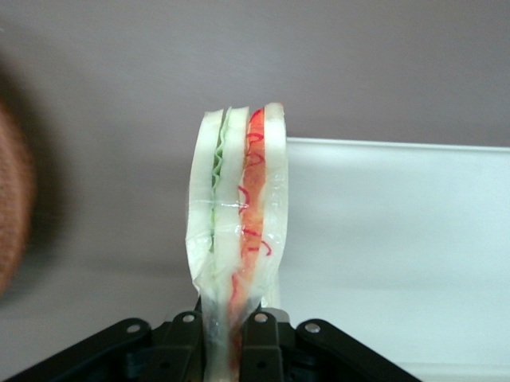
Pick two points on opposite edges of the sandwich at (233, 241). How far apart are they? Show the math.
True span ≈ 4.3 cm
Opposite edges: (185, 239), (284, 245)
Apparent span = √((284 - 185)² + (245 - 239)²) = 99 px
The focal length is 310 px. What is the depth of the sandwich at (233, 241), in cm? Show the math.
Distance from the camera = focal length × true span / apparent span = 310 × 4.3 / 99 = 13.5 cm
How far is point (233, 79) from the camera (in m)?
0.270
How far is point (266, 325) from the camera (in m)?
0.112
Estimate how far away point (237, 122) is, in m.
0.163
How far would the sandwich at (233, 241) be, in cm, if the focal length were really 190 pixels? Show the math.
Distance from the camera = focal length × true span / apparent span = 190 × 4.3 / 99 = 8.3 cm
